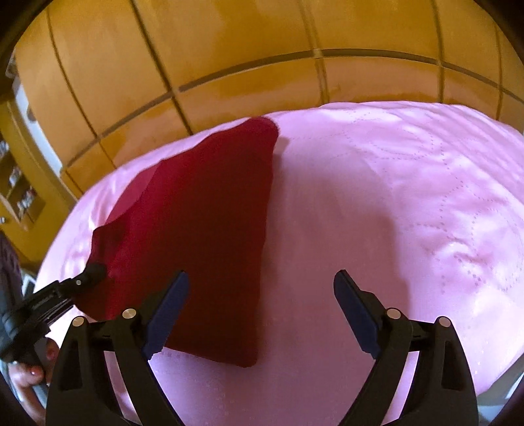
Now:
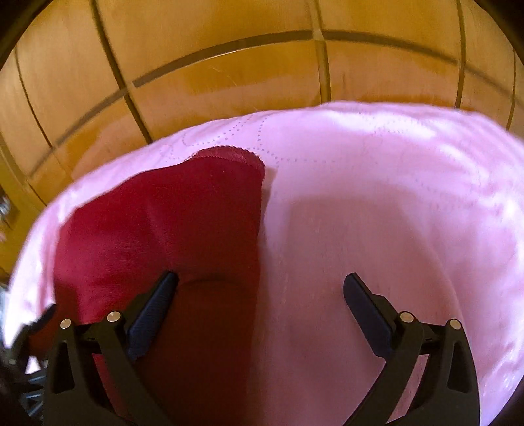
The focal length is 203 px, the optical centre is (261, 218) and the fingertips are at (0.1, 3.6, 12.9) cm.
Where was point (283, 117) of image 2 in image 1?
[291, 114]
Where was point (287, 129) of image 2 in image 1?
[293, 122]
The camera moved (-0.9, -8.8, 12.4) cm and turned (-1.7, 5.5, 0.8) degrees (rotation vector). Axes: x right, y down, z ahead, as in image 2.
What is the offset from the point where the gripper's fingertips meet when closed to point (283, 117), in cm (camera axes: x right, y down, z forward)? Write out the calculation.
Same point in image 1: (291, 114)
Lens distortion: too large to triangulate
Depth ≈ 28.4 cm
Right of the camera ≈ 3.4 cm
Down from the camera ≈ -15.5 cm
From the fingertips = (right, down, depth) − fingertips = (3.4, -15.5, 28.4) − (0.1, 3.6, 12.9) = (3.3, -19.1, 15.5) cm
Would closing now pinch that exact spot? no
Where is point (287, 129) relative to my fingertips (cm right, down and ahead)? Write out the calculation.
Same point in image 1: (293, 122)
Lens distortion: too large to triangulate
Depth ≈ 25.8 cm
Right of the camera ≈ 3.6 cm
Down from the camera ≈ -12.1 cm
From the fingertips = (right, down, depth) − fingertips = (3.6, -12.1, 25.8) − (0.1, 3.6, 12.9) = (3.5, -15.7, 12.9) cm
Would closing now pinch that exact spot? no
